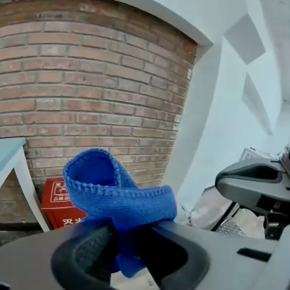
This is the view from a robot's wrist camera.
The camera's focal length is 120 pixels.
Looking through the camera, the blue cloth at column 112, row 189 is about 7cm away.
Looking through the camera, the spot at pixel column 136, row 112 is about 64cm away.
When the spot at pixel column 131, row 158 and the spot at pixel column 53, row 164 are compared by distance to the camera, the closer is the spot at pixel column 53, row 164.
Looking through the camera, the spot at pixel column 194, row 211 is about 118cm away.
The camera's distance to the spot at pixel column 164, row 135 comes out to 80cm.
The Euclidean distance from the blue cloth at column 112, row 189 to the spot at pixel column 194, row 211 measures 146cm.
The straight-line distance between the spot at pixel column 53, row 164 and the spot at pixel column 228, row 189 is 69cm.
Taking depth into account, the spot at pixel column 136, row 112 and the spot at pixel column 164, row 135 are 27cm apart.
